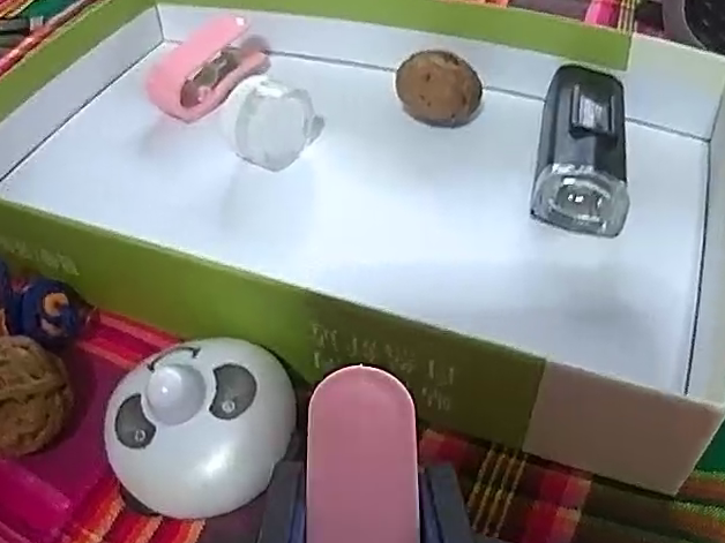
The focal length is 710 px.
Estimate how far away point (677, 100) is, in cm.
22.2
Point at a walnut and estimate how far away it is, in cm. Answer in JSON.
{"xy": [12, 394], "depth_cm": 14.9}
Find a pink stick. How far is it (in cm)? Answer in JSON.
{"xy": [361, 513], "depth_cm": 10.5}
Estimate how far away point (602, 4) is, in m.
0.308
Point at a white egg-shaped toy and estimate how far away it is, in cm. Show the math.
Position in the image: (200, 444)
Endpoints: (200, 340), (200, 519)
Span in pixels = 519 - 340 = 179 px
Real span ≈ 3.9 cm
Distance = focal length * real span / span in pixels = 710 * 3.9 / 179 = 15.5 cm
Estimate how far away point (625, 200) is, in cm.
18.8
